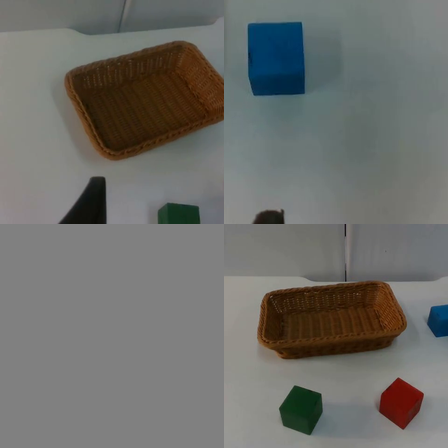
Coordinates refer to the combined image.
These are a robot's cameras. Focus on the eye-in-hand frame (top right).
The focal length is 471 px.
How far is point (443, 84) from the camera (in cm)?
45.0
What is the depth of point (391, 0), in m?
0.480
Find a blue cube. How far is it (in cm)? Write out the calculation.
Pixel: (276, 57)
Edges: (275, 22), (277, 94)
Size in pixels = sqrt((277 - 275)^2 + (94 - 22)^2) = 72 px
Physical size: about 6.6 cm
Distance = focal length * physical size / size in pixels = 471 * 6.6 / 72 = 43.2 cm
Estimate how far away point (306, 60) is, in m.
0.459
